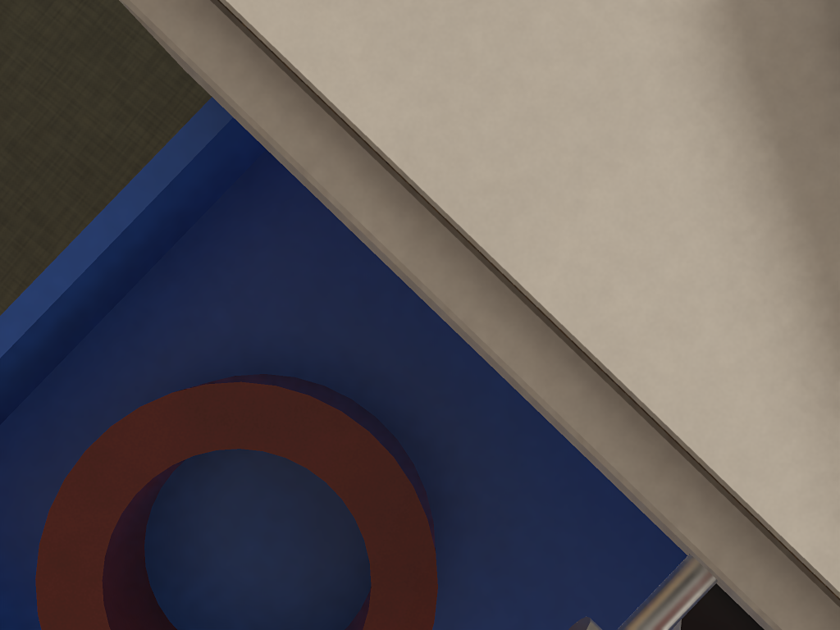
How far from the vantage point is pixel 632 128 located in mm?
188

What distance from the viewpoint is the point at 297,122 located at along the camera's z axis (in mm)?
199

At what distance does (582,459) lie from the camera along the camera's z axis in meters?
0.36

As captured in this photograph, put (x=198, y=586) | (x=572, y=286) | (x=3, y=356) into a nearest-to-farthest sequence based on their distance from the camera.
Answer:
(x=572, y=286) → (x=3, y=356) → (x=198, y=586)

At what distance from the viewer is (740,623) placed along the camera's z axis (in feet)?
1.16

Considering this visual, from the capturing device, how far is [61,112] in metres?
0.64

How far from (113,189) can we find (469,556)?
14.62 inches

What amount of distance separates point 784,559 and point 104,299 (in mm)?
223

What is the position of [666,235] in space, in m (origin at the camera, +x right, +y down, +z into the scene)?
(0.042, -0.013, 0.188)

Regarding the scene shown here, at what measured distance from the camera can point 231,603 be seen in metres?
0.36

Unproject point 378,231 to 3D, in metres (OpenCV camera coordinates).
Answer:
(-0.007, -0.015, 0.199)

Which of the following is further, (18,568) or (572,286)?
(18,568)

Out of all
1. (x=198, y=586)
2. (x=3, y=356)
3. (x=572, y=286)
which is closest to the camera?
(x=572, y=286)

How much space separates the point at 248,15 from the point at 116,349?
0.649 feet

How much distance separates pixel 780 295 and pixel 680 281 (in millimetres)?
17

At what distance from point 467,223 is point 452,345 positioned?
6.94 inches

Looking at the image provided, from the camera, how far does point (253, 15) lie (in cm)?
18.8

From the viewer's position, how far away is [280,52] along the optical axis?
0.19 meters

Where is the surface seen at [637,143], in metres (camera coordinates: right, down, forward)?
(0.037, -0.029, 0.188)

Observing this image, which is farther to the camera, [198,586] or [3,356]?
[198,586]

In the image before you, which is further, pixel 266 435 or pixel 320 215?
pixel 320 215

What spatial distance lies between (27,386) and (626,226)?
0.759 ft

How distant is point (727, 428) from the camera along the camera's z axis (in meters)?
0.19
